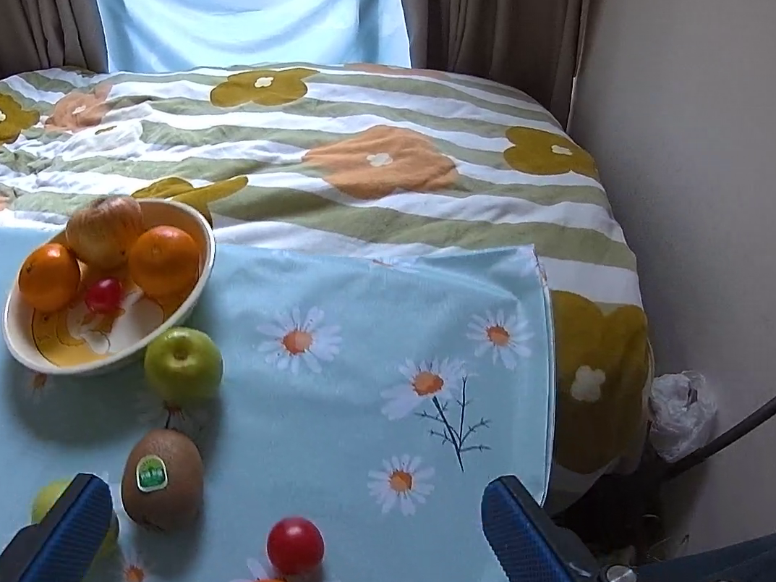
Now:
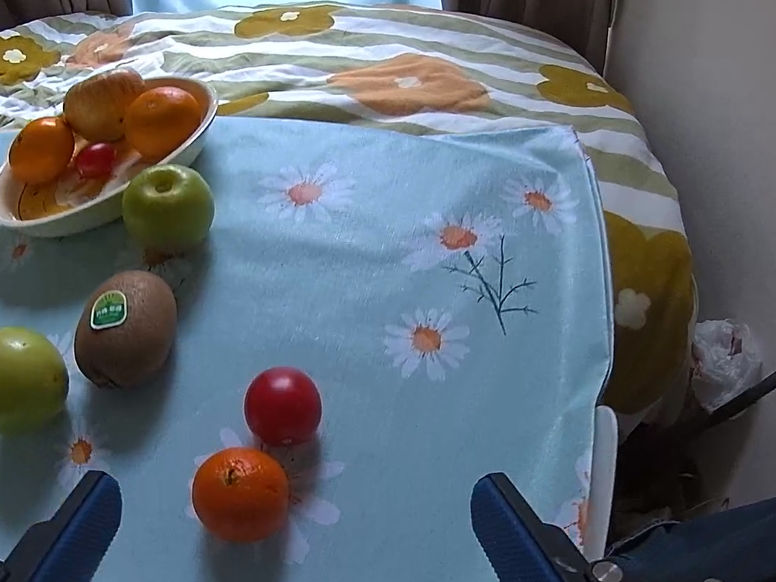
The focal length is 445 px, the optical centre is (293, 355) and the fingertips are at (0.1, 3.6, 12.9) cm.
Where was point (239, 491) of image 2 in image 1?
out of view
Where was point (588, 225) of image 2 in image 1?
[540, 359]
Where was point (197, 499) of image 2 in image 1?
out of view
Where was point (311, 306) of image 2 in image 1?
[310, 455]
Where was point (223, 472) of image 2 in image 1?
out of view
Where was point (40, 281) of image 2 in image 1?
[66, 417]
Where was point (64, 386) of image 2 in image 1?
[115, 528]
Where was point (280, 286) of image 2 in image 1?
[284, 437]
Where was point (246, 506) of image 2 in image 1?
out of view
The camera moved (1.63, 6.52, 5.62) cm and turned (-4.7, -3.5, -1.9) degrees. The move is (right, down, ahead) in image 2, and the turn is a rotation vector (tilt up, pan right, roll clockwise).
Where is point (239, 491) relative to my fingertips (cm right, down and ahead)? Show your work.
Match in image 1: out of view, so can't triangulate
Depth by eye: about 14.8 cm
Right of the camera: about -1.9 cm
Down from the camera: about 4.7 cm
From the fingertips = (right, down, depth) - fingertips = (-1.9, 4.7, 14.8) - (0.1, 3.6, 12.9) = (-2.0, 1.1, 1.9) cm
Would closing now pinch that exact spot? no
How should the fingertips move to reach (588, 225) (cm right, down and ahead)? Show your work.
Match in image 1: (540, 359)
Lens distortion: too large to triangulate
Depth by eye: about 21.7 cm
Right of the camera: about 17.8 cm
Down from the camera: about -7.9 cm
From the fingertips = (right, down, depth) - fingertips = (17.8, -7.9, 21.7) - (0.1, 3.6, 12.9) = (17.7, -11.5, 8.8) cm
Would closing now pinch that exact spot? no
